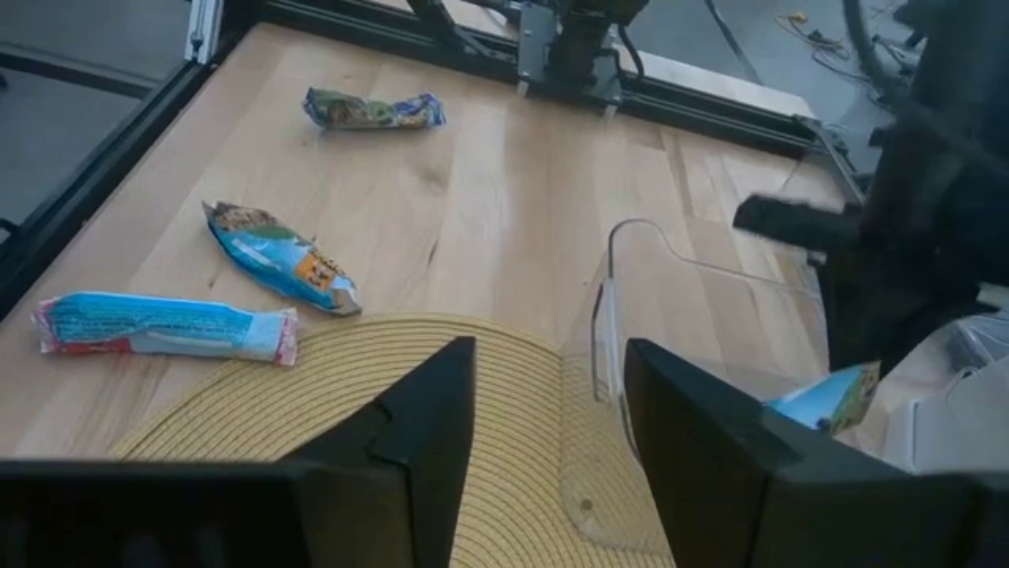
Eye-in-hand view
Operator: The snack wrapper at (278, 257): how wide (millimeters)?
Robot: 38 mm
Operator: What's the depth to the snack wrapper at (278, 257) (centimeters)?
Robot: 33.3 cm
